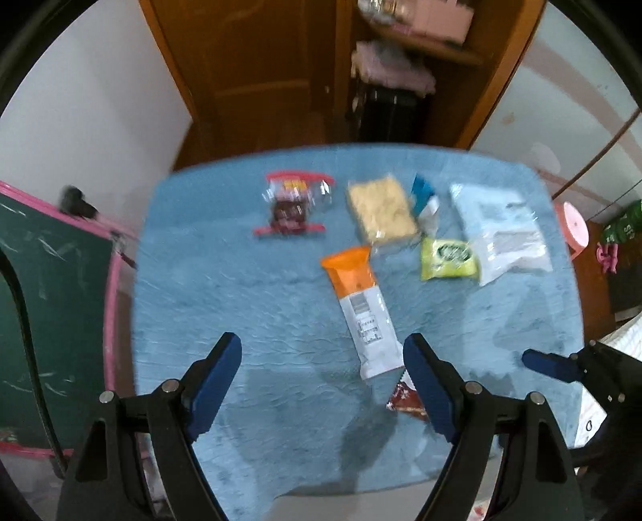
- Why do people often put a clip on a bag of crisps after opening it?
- It keeps air and moisture out so the crisps stay crunchy.
- I'd like the distance from the camera to pixel (330, 369). Answer in millimeters. Reply in plain English.
- From where the picture was taken, pixel (330, 369) is about 229 millimetres away.
- Under 100 millimetres from the camera, the pale yellow block at pixel (381, 212)?
- nope
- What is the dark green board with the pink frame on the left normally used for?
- Writing or drawing with chalk
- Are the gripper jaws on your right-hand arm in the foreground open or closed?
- Open
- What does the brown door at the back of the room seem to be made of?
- Wood
